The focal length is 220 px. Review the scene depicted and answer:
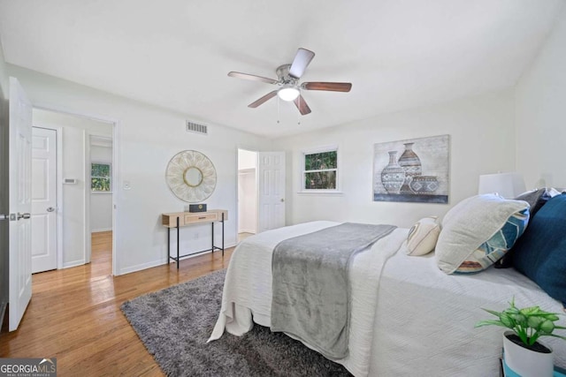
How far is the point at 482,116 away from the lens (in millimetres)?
2957

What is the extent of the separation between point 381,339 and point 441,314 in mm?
351

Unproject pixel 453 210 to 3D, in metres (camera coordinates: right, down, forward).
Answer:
(1.32, 0.17, 1.70)

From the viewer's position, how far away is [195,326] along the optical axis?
1.87 meters

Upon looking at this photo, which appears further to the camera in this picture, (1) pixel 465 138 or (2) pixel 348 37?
(1) pixel 465 138

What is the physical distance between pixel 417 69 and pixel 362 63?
0.64 meters

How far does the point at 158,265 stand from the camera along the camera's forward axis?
3426 millimetres

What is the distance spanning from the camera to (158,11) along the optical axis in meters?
1.62

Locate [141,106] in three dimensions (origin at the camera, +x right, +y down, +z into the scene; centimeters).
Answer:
(-211, -123, 327)

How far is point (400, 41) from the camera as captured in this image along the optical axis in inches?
74.6

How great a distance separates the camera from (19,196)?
1.88 m

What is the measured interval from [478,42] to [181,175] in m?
4.02

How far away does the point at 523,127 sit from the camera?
8.18 ft

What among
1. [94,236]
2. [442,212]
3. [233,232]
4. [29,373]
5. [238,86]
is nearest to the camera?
[29,373]

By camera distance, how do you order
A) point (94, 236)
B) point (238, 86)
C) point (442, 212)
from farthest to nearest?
point (94, 236), point (442, 212), point (238, 86)

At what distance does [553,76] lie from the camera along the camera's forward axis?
178cm

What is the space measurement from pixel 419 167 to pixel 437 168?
23cm

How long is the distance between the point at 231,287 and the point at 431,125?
352 centimetres

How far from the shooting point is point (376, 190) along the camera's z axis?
3807 mm

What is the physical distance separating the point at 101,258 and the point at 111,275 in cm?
112

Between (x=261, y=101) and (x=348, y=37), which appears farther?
(x=261, y=101)

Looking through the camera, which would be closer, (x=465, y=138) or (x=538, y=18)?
(x=538, y=18)

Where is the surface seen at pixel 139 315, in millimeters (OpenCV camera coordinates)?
(-1318, 1168, 2016)
